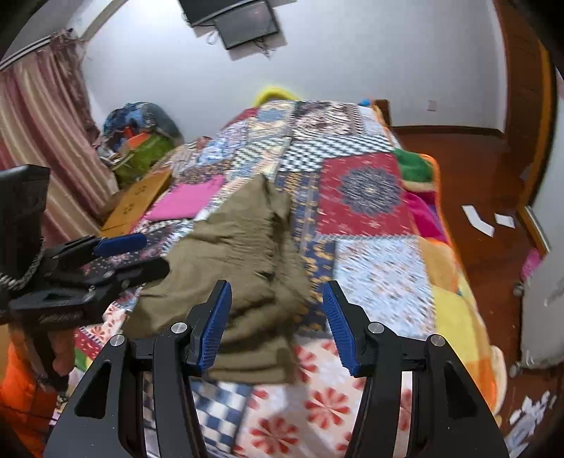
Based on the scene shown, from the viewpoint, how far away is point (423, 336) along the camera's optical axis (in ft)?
0.55

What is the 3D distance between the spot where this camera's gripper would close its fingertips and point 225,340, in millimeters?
82

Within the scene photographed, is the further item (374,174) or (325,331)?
(374,174)

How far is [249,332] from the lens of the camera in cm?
17.0

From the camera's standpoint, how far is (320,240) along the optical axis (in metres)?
0.32

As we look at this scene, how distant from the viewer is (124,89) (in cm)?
131.2

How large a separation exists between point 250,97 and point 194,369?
5.703 feet

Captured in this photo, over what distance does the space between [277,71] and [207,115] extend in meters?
0.68

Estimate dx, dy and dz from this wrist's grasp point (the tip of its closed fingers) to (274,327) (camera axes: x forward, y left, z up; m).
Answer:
(0.056, 0.002, -0.048)

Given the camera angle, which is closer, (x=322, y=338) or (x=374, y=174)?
(x=322, y=338)

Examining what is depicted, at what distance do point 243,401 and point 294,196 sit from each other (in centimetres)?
32.6

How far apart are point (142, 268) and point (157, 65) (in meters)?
1.95

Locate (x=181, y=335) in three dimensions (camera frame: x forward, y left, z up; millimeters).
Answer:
(68, 35, -38)

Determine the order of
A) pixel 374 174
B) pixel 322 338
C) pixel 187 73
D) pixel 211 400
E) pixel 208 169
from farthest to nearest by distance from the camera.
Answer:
1. pixel 187 73
2. pixel 208 169
3. pixel 374 174
4. pixel 322 338
5. pixel 211 400

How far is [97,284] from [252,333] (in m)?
0.13

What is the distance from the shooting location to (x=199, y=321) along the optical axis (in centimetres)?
8.0

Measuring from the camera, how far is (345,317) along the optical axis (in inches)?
3.26

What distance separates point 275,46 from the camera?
108.7cm

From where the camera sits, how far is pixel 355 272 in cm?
26.1

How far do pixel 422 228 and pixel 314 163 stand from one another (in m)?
0.26

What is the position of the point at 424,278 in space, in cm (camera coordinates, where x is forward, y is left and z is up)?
(21.8, -18.1, -5.5)

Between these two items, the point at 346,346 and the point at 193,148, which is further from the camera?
the point at 193,148

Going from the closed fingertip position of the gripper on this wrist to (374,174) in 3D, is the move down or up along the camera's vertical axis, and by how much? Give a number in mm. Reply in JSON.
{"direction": "up", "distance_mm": 148}

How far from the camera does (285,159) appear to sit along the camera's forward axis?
46.8 centimetres

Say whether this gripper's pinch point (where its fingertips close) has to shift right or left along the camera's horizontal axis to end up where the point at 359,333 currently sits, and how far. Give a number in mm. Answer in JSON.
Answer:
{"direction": "right", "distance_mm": 31}

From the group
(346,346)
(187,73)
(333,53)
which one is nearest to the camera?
(346,346)

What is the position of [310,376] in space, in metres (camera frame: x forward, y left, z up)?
(0.171, -0.032, -0.134)
